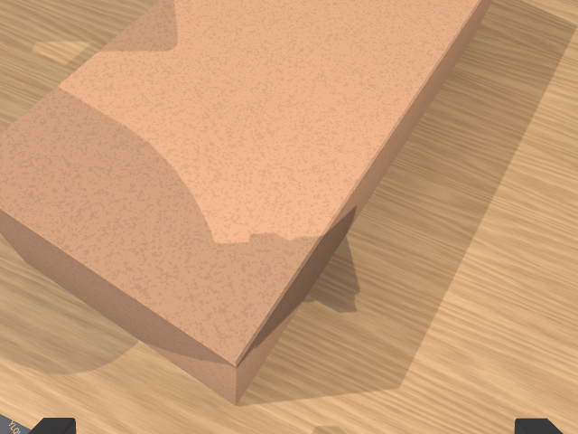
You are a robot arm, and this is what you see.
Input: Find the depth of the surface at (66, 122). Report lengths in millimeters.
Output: The camera is 158 mm from the surface at (66, 122).
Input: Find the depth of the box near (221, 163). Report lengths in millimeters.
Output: The camera is 157 mm from the box near (221, 163).
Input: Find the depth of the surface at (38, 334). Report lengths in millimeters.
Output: The camera is 188 mm from the surface at (38, 334).
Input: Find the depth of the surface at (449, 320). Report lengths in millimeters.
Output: The camera is 205 mm from the surface at (449, 320).
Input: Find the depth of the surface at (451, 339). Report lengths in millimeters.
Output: The camera is 201 mm from the surface at (451, 339).
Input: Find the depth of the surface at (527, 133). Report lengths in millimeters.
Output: The camera is 256 mm from the surface at (527, 133).
